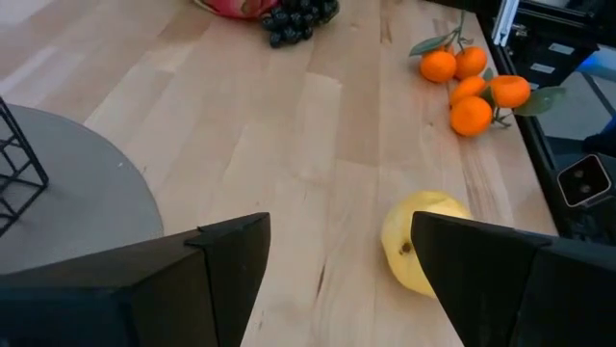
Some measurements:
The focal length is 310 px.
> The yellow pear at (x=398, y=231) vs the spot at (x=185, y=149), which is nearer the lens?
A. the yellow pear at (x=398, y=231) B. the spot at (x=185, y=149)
A.
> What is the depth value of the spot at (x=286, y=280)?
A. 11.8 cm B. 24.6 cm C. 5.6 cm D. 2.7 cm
B.
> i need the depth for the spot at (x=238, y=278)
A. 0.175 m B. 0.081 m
B.
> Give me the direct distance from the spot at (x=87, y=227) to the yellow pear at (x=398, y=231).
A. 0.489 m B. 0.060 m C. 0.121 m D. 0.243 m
D.
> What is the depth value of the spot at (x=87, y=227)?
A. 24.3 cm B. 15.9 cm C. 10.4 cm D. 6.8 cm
A.
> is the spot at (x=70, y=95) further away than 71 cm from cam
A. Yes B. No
B.
